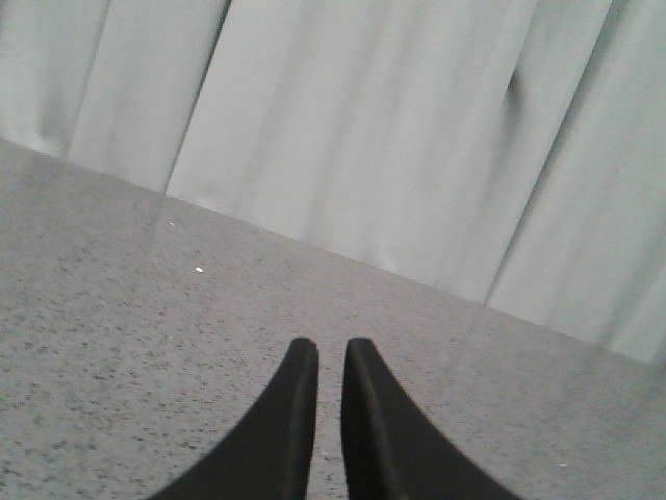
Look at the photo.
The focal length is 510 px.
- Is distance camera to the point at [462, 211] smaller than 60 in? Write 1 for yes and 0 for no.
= 1
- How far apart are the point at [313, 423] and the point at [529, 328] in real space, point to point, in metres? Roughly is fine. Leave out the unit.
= 0.63
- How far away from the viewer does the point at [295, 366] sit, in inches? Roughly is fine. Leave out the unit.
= 4
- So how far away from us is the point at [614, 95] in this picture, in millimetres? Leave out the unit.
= 624
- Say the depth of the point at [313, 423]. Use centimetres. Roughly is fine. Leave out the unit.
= 9
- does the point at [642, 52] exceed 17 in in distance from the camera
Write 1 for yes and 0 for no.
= 1
